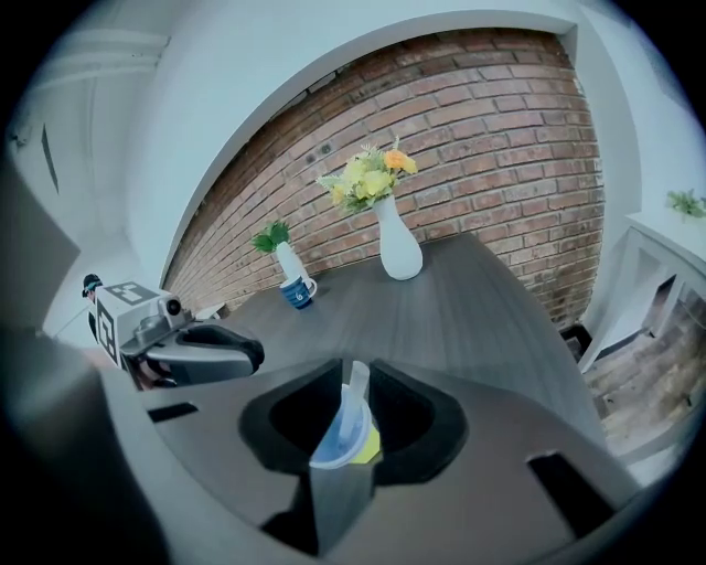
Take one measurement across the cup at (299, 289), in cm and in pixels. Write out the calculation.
Physical size ≈ 9.3 cm
Opposite edges: (289, 279), (310, 300)
Size in the image = √((310 − 289)² + (300 − 279)²) = 30 px
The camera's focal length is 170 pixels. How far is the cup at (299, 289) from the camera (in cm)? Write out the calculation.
Distance = focal length × physical size / size in the image = 170 × 9.3 / 30 = 52.7 cm
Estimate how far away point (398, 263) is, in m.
0.401
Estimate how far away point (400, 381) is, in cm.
7.2
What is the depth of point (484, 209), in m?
0.450
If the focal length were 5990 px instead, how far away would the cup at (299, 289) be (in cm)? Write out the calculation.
Distance = focal length × physical size / size in the image = 5990 × 9.3 / 30 = 1856.9 cm
